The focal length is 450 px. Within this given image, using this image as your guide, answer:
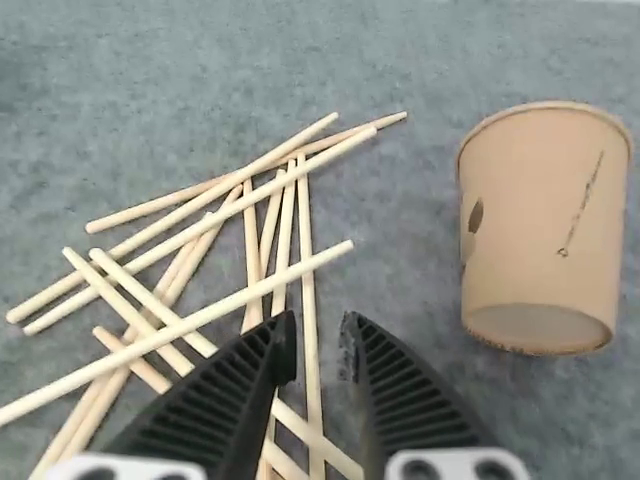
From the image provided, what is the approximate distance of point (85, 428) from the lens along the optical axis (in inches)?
6.61

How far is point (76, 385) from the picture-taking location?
0.174m

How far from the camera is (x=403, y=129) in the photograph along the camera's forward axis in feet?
0.864

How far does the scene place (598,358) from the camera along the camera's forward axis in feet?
0.631

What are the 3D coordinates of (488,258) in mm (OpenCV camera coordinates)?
(59, 7, 167)

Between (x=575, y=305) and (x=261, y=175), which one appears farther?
(x=261, y=175)

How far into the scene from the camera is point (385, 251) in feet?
0.714

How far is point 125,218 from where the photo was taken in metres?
0.223

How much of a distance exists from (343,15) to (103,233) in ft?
0.743

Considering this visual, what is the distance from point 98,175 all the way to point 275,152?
94 millimetres

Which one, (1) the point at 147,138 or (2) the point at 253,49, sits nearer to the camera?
(1) the point at 147,138

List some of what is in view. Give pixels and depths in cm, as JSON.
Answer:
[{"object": "cup", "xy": [540, 221], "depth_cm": 16.1}]

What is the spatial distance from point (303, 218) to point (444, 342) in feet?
0.289

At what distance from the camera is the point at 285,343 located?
0.120 meters

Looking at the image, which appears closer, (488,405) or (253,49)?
(488,405)

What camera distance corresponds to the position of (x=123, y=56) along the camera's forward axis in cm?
29.3

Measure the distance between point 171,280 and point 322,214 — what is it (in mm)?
79

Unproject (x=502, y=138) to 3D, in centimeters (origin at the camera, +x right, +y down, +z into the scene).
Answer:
(6.9, -4.1, 18.0)
